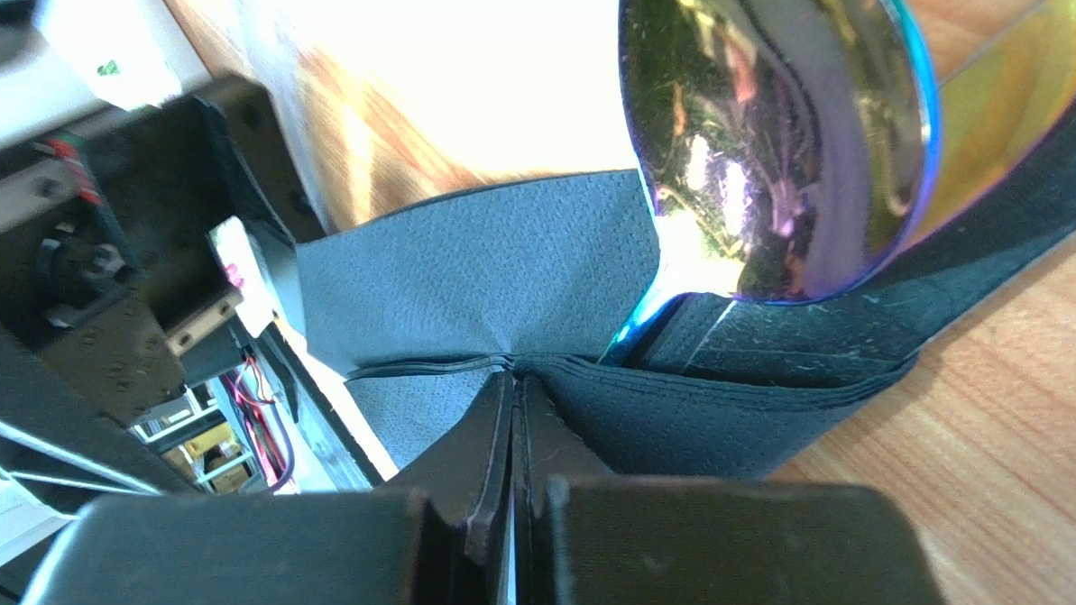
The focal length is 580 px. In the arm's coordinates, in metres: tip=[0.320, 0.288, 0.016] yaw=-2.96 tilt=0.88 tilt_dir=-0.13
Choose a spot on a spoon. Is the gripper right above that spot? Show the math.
Spoon: pixel (773, 146)
Spot straight below the gripper: (528, 375)
Gap right in the image ≈ 0.055 m
Gap up in the image ≈ 0.079 m
Image right, in the arm's axes = (cos(yaw), sin(yaw)) = (cos(-2.96), sin(-2.96)) = (-0.984, -0.181)
Image up, in the arm's axes = (-sin(yaw), cos(yaw)) = (0.181, -0.984)
Move = gap right · image right + gap up · image up = 0.055 · (-0.984, -0.181) + 0.079 · (0.181, -0.984) = (-0.040, -0.088) m
Target = tip + move = (0.320, 0.288) + (-0.040, -0.088) = (0.280, 0.200) m
Length of the move = √((-0.040)² + (-0.088)²) = 0.097 m
Lined up (within 0.02 m)? 0.097 ≥ 0.02, so no
